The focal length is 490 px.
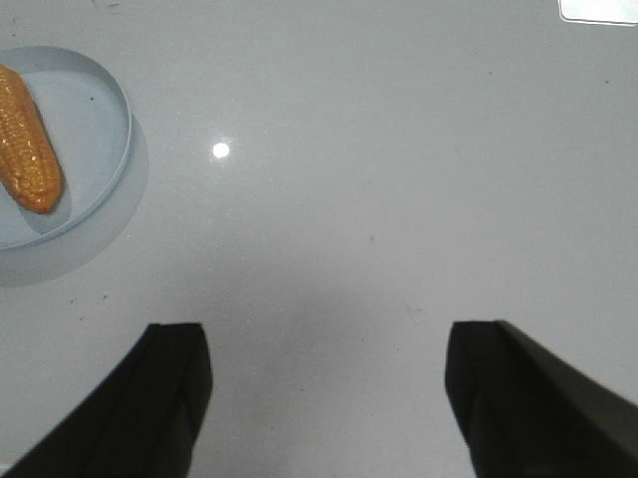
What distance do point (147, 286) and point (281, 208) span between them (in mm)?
115

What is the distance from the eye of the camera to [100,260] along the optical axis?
369 millimetres

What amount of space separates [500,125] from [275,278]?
22.6 centimetres

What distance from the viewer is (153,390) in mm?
86

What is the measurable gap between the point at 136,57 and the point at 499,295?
36.5 cm

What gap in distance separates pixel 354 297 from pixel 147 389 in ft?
0.91

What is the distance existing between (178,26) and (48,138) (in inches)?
6.03

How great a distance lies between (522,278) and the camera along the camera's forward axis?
1.190ft

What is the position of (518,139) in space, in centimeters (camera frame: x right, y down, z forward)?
(16.7, -7.2, 40.6)

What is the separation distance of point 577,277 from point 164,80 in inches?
14.55

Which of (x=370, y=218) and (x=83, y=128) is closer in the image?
(x=370, y=218)

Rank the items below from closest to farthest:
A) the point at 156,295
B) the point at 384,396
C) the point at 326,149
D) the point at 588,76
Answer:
the point at 384,396, the point at 156,295, the point at 326,149, the point at 588,76

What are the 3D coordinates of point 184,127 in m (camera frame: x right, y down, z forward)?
(-0.110, -0.084, 0.413)

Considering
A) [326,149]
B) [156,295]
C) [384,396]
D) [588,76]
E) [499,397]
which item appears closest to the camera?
[499,397]

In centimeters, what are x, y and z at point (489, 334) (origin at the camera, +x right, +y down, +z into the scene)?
(3.6, 2.2, 10.1)

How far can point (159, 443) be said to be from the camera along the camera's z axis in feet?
0.25

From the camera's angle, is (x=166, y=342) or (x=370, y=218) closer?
(x=166, y=342)

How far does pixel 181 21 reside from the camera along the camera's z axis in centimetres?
45.5

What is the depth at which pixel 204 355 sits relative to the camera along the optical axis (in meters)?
0.11

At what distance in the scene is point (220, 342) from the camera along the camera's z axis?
13.64 inches

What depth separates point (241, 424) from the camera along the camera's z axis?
0.33 metres

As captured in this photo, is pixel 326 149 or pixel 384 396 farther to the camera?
pixel 326 149

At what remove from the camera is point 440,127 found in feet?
1.35
